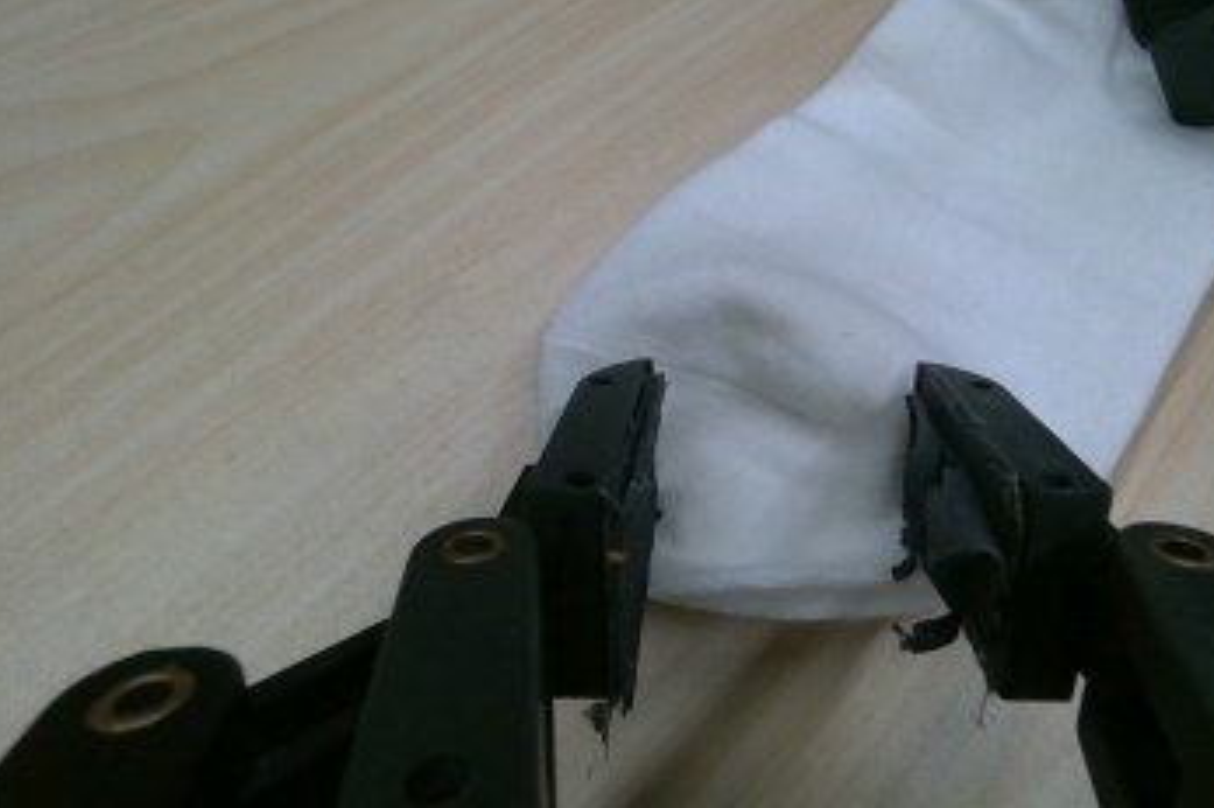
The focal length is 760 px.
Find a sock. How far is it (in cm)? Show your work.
Pixel: (974, 222)
Edge pixels: (801, 106), (1115, 458)
Span in the image = sqrt((1115 - 801)^2 + (458 - 106)^2) = 472 px
Real span ≈ 8.6 cm
Distance from the camera = focal length * real span / span in the image = 760 * 8.6 / 472 = 13.8 cm
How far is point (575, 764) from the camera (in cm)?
9.6
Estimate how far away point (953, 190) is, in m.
0.139
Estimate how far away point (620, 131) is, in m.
0.149
